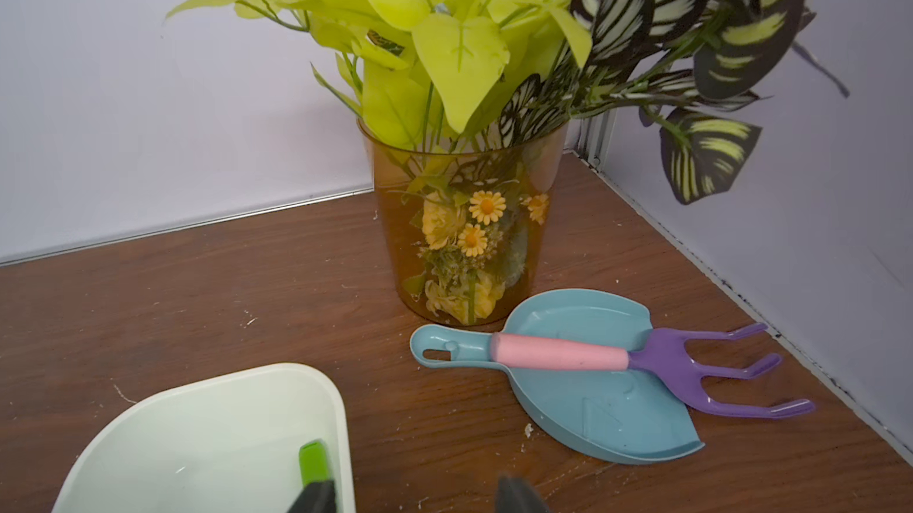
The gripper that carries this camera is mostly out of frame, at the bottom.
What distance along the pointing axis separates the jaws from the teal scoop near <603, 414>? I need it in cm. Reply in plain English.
About 16.1 cm along the axis.
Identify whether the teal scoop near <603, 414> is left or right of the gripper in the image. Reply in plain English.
Right, that's it.
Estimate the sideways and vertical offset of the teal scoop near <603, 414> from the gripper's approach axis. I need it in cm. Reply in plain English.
You'd move 15.1 cm right and 12.8 cm down.
